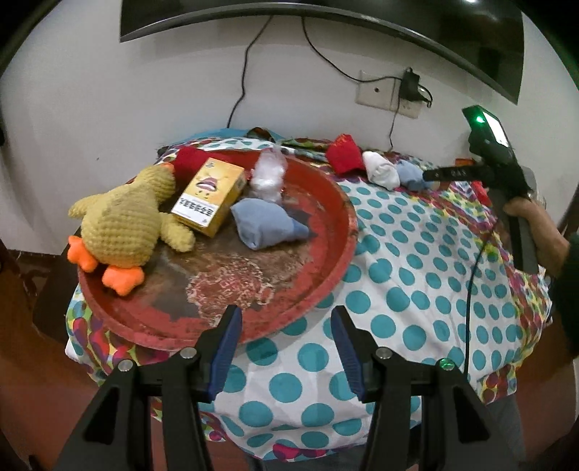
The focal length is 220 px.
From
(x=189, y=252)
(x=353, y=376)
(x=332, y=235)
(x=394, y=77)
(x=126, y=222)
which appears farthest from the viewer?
(x=394, y=77)

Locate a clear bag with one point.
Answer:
(268,178)

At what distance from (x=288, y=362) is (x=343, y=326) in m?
0.081

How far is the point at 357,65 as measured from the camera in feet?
1.112

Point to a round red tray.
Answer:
(337, 250)

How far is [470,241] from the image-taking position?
0.278 meters

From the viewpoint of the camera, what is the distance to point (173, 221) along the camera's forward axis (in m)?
0.231

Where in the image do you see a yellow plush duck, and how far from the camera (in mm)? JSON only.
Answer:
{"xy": [123, 217], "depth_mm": 166}

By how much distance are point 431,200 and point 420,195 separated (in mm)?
24

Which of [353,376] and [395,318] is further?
[395,318]

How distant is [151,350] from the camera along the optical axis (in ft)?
0.485

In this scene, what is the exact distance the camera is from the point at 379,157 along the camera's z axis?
0.346 meters

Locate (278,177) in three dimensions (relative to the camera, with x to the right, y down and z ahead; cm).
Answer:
(-0.9, -9.1, 26.9)

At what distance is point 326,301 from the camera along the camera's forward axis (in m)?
0.198

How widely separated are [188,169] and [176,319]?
19.6 cm

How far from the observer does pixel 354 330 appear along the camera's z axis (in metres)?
0.093

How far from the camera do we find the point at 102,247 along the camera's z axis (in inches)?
6.04

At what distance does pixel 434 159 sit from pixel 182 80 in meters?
0.682

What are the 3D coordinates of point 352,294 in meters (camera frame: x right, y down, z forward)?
(0.064, 0.043, 0.203)

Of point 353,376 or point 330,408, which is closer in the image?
point 353,376

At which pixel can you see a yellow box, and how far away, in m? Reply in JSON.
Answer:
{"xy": [210, 196], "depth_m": 0.229}
